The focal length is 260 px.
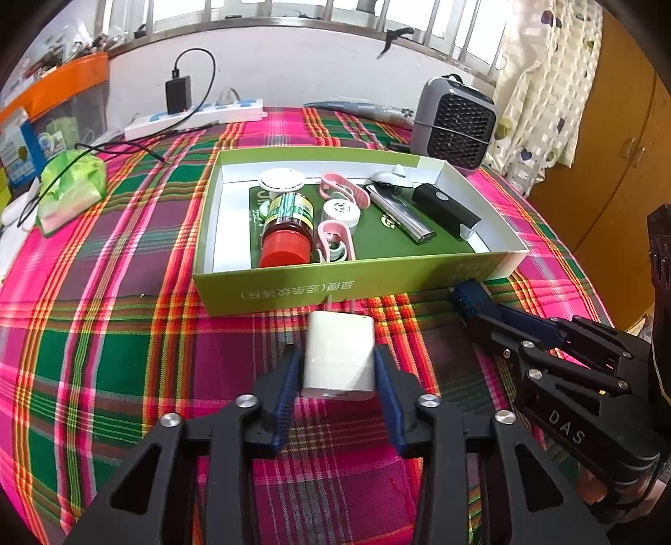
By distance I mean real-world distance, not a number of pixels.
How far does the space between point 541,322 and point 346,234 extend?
142mm

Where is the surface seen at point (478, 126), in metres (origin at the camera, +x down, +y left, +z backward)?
(-0.207, -0.187, -0.251)

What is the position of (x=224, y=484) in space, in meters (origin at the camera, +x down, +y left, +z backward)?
(0.048, 0.026, -0.044)

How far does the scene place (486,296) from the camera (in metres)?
0.155

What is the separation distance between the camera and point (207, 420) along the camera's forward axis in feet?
0.228

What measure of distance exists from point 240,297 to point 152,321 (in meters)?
0.060

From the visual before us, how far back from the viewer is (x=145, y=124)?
0.277 meters

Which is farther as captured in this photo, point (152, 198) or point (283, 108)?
point (283, 108)

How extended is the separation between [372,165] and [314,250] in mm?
139

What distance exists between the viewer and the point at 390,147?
1.082 ft

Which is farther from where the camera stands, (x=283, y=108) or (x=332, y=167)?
(x=283, y=108)

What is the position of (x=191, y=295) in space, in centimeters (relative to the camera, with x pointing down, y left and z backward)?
(0.6, 8.5, -13.7)

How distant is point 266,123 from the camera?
1.106 ft

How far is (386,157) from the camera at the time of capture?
0.233 metres

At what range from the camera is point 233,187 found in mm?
208

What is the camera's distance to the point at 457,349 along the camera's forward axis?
0.145 m

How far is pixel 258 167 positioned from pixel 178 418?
208mm

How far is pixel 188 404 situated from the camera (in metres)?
0.101

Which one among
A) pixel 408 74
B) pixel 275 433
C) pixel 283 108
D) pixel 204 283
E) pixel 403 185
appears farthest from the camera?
pixel 408 74

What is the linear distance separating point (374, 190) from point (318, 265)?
0.431ft

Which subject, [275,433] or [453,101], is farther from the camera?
[453,101]

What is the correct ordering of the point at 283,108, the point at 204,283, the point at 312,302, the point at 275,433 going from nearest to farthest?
the point at 275,433 < the point at 204,283 < the point at 312,302 < the point at 283,108

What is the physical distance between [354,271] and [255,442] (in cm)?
9.2
